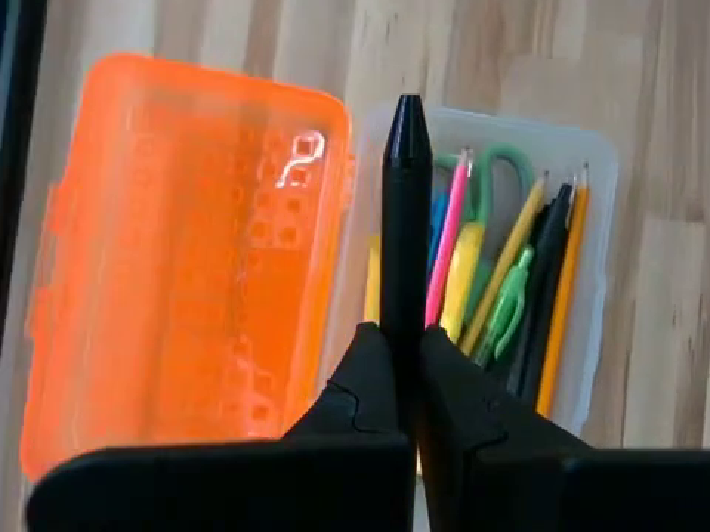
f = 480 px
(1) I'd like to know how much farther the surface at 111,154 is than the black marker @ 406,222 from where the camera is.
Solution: 17.1cm
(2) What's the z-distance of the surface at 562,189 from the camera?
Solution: 25.2cm
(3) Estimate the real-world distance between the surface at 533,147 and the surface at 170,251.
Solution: 21.4cm
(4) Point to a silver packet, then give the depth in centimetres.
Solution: Not found
